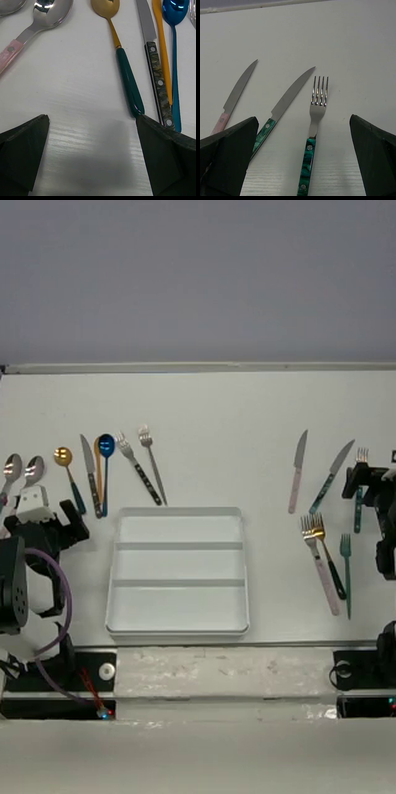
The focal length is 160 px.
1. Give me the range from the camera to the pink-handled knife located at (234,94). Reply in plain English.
In this image, the depth of the pink-handled knife located at (234,94) is roughly 27.9 cm.
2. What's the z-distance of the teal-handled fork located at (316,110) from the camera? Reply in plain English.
The distance between the lens and the teal-handled fork located at (316,110) is 24.4 cm.
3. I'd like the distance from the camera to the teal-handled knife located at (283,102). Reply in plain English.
The camera is separated from the teal-handled knife located at (283,102) by 25.8 cm.
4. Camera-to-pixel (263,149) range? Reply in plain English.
The camera sees pixel (263,149) at a depth of 22.3 cm.
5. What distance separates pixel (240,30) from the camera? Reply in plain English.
The camera's distance to pixel (240,30) comes out to 38.0 cm.
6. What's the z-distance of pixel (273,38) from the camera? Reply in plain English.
Pixel (273,38) lies at roughly 35.1 cm from the camera.
